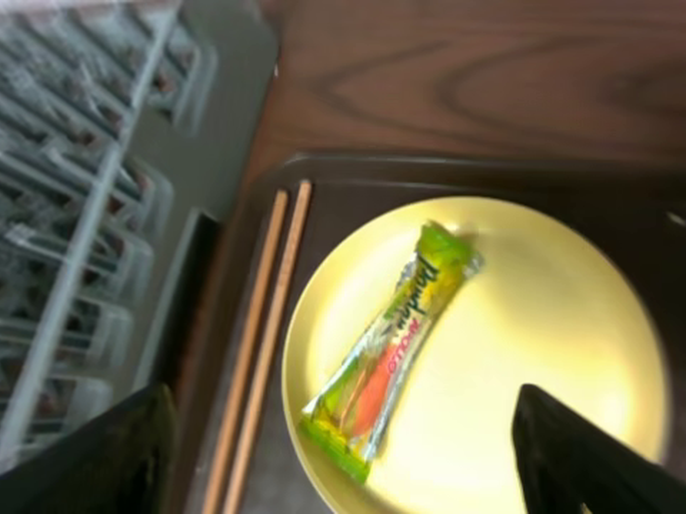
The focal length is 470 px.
Distance from the fingertips to the yellow plate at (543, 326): 18.3 centimeters.
Distance from the fingertips to the green-and-orange wrapper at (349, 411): 16.0 centimeters.
